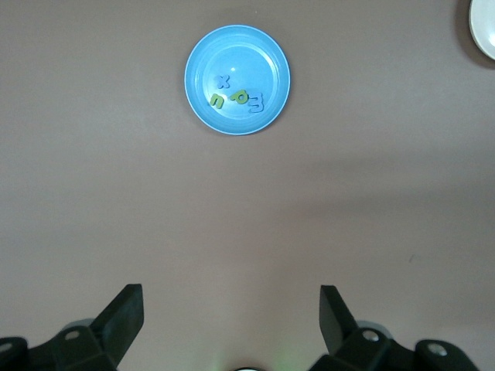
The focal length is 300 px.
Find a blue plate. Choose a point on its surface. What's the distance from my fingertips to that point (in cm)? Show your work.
Where the fingertips would meet: pixel (231, 302), depth ≈ 16.4 cm
Blue plate: pixel (237, 73), depth ≈ 57.8 cm
Ahead = object depth - fingertip depth = 57.8 - 16.4 = 41.4 cm
Right of the fingertips ≈ -1.3 cm
Down from the fingertips ≈ -28.5 cm
Straight-line distance = √(ahead² + right² + down²) = √(41.4² + (-1.3)² + (-28.5)²) = 50.3 cm
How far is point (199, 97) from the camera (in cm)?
58.1
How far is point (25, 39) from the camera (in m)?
0.575
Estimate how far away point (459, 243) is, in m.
0.641
